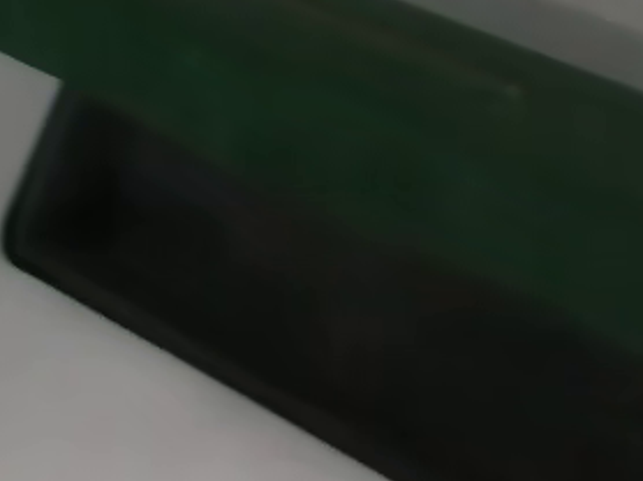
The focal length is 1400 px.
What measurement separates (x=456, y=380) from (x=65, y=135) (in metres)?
0.10

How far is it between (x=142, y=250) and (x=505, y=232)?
0.13 m

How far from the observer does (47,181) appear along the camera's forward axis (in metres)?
0.30

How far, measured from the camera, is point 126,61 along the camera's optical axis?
22.7 cm

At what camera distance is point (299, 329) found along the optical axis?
28.4cm

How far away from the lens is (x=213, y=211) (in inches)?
11.65

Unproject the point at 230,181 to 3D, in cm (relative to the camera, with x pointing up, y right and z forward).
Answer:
(1.2, -1.9, 29.4)

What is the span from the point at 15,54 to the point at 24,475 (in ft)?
0.39

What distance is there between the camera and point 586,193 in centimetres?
18.5

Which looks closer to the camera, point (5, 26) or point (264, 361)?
point (5, 26)

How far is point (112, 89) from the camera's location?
0.23 meters

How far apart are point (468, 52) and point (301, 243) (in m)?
0.06

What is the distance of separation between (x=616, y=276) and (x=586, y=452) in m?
0.08

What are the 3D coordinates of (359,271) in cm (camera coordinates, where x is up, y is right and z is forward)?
(-0.6, 0.8, 27.9)

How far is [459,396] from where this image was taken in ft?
0.87

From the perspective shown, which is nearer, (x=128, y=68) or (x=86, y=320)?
(x=128, y=68)

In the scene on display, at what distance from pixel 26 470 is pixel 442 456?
0.10m

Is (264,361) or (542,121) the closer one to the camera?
(542,121)

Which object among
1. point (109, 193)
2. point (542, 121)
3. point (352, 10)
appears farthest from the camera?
point (109, 193)

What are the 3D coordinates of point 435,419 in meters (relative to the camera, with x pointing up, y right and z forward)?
(-0.034, 0.022, 0.268)

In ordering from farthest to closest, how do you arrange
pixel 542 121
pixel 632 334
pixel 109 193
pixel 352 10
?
pixel 109 193, pixel 352 10, pixel 542 121, pixel 632 334

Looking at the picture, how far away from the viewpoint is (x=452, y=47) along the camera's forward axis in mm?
247

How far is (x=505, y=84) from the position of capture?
9.08 inches
